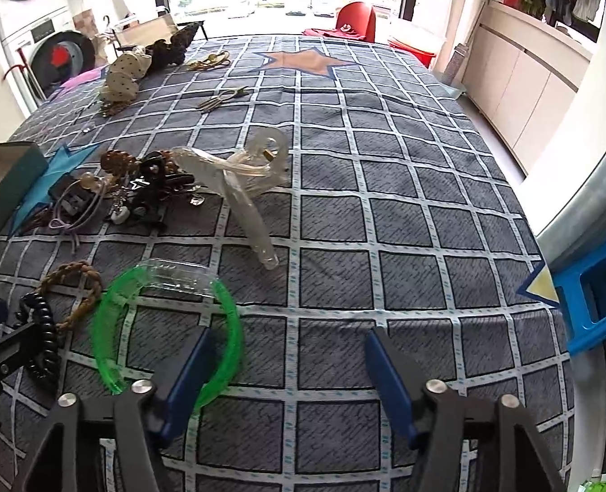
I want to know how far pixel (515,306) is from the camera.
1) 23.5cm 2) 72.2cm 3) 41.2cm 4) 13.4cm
4)
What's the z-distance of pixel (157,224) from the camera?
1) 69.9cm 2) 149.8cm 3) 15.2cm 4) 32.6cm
3)
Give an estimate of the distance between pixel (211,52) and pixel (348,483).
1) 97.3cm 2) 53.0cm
2)
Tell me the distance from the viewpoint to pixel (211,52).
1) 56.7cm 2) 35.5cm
2)
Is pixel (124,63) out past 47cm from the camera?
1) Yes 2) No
2)
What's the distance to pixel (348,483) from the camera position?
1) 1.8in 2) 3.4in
2)
